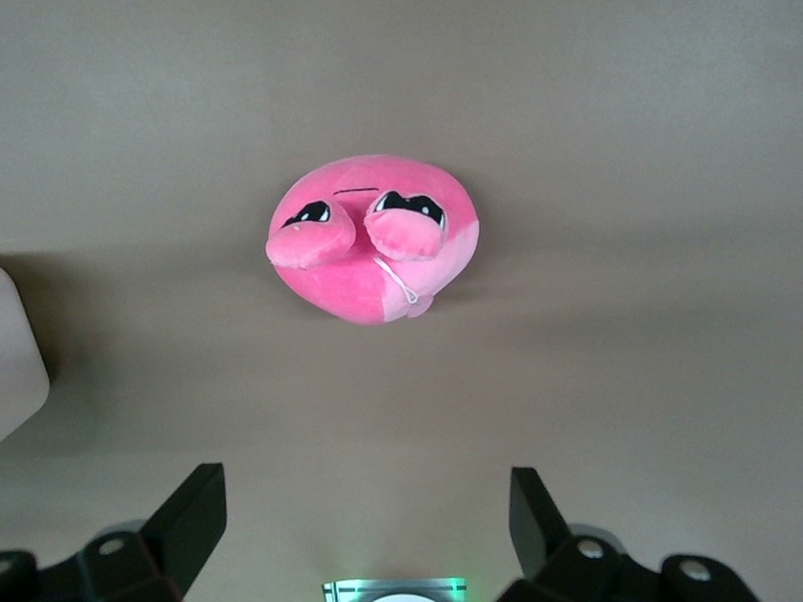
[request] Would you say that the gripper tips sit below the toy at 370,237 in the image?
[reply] Yes.
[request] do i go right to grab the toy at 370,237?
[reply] no
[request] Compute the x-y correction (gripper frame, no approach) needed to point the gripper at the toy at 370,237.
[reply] You'd move 1.0 cm left and 8.4 cm up.
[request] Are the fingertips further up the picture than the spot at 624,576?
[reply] Yes.
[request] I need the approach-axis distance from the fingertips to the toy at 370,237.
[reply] 16.8 cm more.
